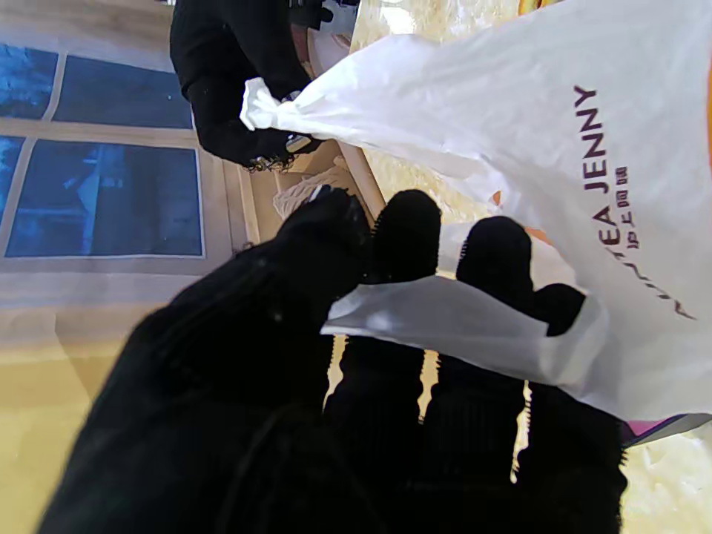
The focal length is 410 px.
### what is distance of the spot at pixel (325,43) to the camera
[A] 147.9 cm [B] 303.3 cm [C] 103.3 cm [D] 211.8 cm
C

### what is distance of the spot at pixel (162,100) to the camera
[A] 265.3 cm [B] 141.8 cm [C] 75.8 cm
C

### what is distance of the spot at pixel (35,329) to the camera
[A] 40.1 cm [B] 21.4 cm [C] 11.5 cm
A

### what is distance of the spot at pixel (10,336) to the camera
[A] 39.0 cm [B] 25.9 cm [C] 58.6 cm
A

